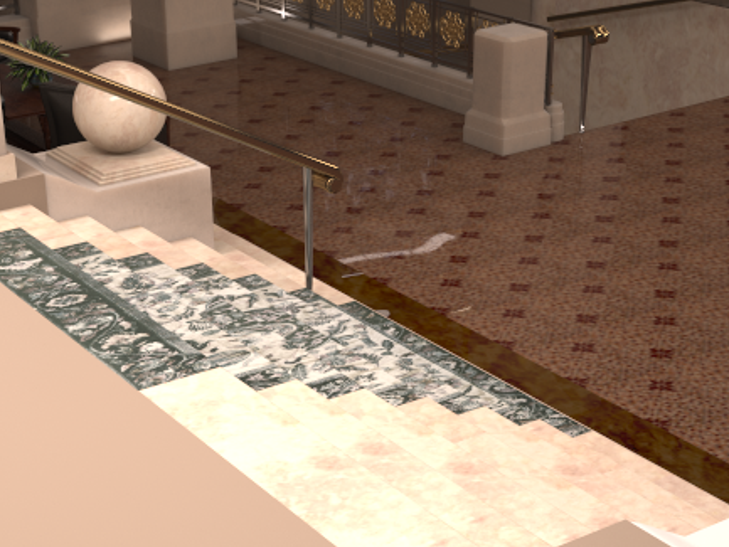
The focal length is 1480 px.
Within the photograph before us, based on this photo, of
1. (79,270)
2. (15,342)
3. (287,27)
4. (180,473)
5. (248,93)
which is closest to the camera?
(180,473)

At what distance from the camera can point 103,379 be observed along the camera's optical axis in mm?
5156

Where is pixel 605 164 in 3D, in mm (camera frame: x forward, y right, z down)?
(10464, 1636, -736)

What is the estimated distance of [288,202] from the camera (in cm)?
982

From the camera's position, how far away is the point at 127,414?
4.90 meters

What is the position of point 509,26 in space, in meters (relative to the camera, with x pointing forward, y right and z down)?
(10.78, 1.00, -1.73)

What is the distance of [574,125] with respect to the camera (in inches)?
668

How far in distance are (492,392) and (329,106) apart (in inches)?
227

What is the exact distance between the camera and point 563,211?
9.59m

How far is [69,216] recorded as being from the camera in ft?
24.6

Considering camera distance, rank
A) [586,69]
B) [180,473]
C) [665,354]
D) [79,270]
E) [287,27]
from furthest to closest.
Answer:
[287,27]
[586,69]
[665,354]
[79,270]
[180,473]

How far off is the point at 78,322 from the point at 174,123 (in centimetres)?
612

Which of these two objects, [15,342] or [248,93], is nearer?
[15,342]

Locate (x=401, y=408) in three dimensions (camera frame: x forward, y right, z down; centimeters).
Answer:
(579, 14, 53)

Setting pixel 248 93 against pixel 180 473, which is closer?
pixel 180 473

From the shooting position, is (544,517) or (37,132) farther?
(37,132)

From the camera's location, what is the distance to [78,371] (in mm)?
5222

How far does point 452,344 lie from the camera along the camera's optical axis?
7.73 m

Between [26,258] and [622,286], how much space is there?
3597 millimetres

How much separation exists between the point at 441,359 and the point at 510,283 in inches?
55.0

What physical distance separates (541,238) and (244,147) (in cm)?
277

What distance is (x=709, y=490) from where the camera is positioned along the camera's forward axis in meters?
6.34

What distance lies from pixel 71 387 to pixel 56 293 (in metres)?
0.88
